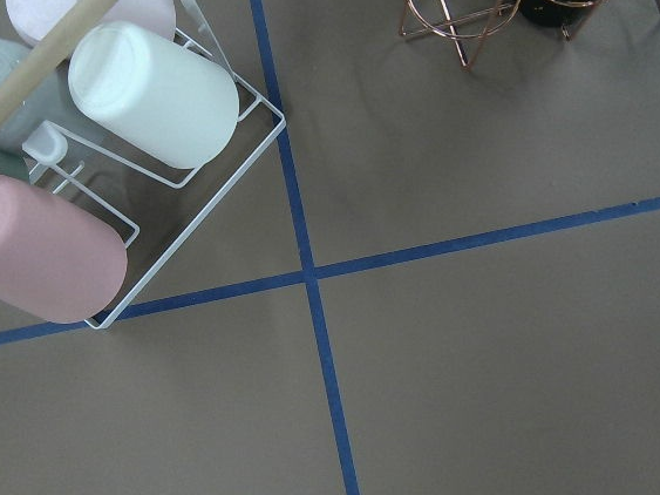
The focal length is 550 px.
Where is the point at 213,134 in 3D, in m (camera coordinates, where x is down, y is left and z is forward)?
(-0.072, 0.074, 0.348)

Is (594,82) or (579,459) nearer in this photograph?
(579,459)

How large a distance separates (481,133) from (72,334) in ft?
1.21

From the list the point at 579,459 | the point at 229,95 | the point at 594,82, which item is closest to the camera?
the point at 229,95

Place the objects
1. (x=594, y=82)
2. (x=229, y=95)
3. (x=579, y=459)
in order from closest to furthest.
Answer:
(x=229, y=95) < (x=579, y=459) < (x=594, y=82)

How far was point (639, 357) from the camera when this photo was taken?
1.375ft

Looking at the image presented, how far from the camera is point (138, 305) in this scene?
439 mm

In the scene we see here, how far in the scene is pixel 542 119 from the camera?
1.452 ft

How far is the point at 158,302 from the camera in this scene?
0.44m

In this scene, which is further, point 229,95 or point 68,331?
point 68,331

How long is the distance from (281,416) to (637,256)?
1.000 feet

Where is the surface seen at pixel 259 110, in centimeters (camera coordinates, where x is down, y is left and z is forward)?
(-11.3, 5.8, 45.2)

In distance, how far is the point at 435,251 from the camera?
17.10 inches

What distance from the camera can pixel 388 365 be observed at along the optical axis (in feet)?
1.40

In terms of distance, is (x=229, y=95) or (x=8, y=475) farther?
(x=8, y=475)

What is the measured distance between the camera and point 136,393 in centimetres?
43.1

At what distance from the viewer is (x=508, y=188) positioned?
43.8 cm

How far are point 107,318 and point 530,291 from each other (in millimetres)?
335

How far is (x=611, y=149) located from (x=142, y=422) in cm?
43.1

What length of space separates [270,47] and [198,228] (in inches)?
6.44

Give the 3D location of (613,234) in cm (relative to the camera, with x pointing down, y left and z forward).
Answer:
(-1.1, -22.4, 43.0)

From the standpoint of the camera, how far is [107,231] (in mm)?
372

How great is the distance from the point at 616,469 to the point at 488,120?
28.7 cm
